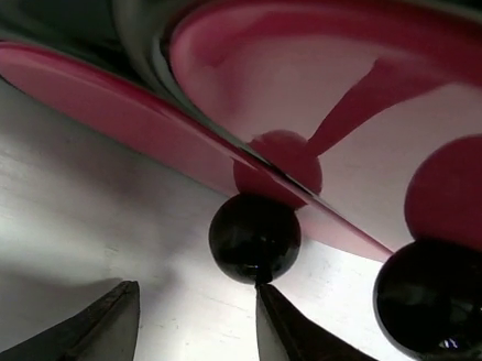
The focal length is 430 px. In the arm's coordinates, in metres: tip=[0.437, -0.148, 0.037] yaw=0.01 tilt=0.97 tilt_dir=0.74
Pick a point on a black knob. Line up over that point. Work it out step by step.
Black knob: pixel (444, 295)
Where the gripper would land: (155, 276)
Gap right in the image: about -0.001 m
Gap up in the image: about 0.023 m (measured parallel to the ground, though from here the point appears below the landing spot)
Image right, in the arm's axes = (cos(yaw), sin(yaw)) = (cos(0.01), sin(0.01)) = (1.000, 0.010)
Image up, in the arm's axes = (-sin(yaw), cos(yaw)) = (-0.010, 1.000)
Move = gap right * image right + gap up * image up = -0.001 * (1.000, 0.010) + 0.023 * (-0.010, 1.000) = (-0.001, 0.023) m
Goal = tip + move = (0.437, -0.148) + (-0.001, 0.023) = (0.436, -0.125) m
Length of the move = sqrt((-0.001)^2 + 0.023^2) = 0.023 m
Lined up to begin with (within 0.02 m)? 0.023 >= 0.02, so no
